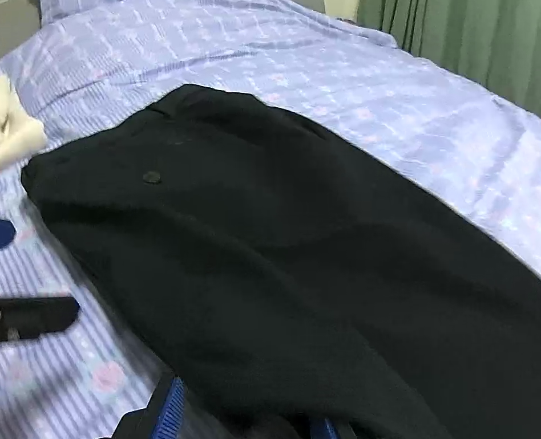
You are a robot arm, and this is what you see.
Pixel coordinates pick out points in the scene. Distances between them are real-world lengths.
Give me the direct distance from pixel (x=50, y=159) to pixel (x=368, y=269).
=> About 11 inches, straight-line.
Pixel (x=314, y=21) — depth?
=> Around 37 inches.
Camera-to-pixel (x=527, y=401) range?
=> It's roughly 6 inches from the lens.
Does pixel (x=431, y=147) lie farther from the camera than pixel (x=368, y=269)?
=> Yep
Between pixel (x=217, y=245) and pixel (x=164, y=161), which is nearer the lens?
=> pixel (x=217, y=245)
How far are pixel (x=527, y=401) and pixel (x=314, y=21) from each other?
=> 42 inches
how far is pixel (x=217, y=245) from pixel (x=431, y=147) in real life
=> ~13 inches
